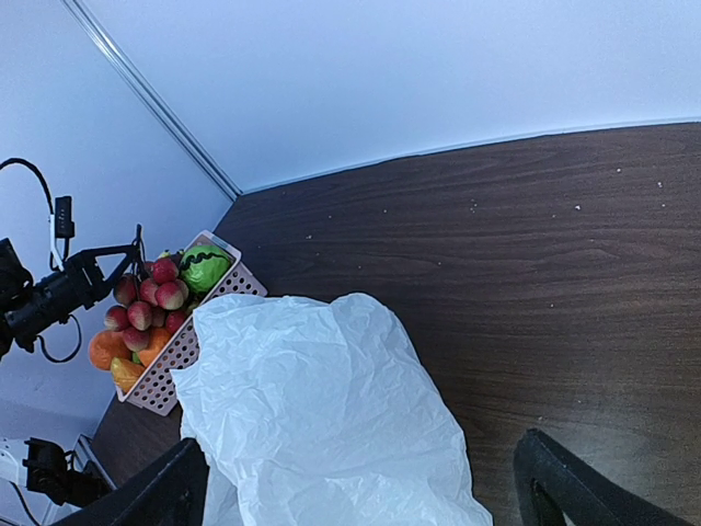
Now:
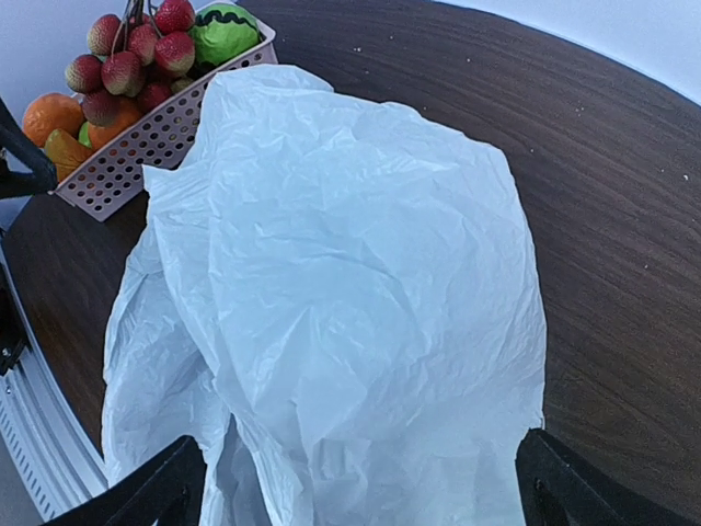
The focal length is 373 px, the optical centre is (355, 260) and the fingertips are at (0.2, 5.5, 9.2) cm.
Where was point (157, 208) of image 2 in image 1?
[179, 389]
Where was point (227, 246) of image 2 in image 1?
[208, 398]
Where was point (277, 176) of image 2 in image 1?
[227, 359]
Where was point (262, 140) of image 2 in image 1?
[218, 343]
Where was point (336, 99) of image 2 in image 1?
[247, 310]
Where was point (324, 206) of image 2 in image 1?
[250, 367]
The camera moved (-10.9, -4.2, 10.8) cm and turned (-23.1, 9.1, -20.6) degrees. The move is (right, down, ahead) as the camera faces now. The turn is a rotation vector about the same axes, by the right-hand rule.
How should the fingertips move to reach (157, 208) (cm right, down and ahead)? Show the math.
Same point in image 1: (179, 389)
Lens distortion: too large to triangulate
Depth ≈ 14.3 cm
Right of the camera ≈ -8.5 cm
Down from the camera ≈ -2.2 cm
Offset = (right, down, depth) − fingertips = (-8.5, -2.2, 14.3) − (0.2, 5.5, 9.2) = (-8.7, -7.7, 5.1) cm
Between the fingers? no
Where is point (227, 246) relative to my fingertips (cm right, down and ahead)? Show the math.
Same point in image 1: (208, 398)
Lens distortion: too large to triangulate
Depth ≈ 12.3 cm
Right of the camera ≈ -4.4 cm
Down from the camera ≈ -0.5 cm
Offset = (right, down, depth) − fingertips = (-4.4, -0.5, 12.3) − (0.2, 5.5, 9.2) = (-4.6, -6.0, 3.1) cm
Between the fingers? no
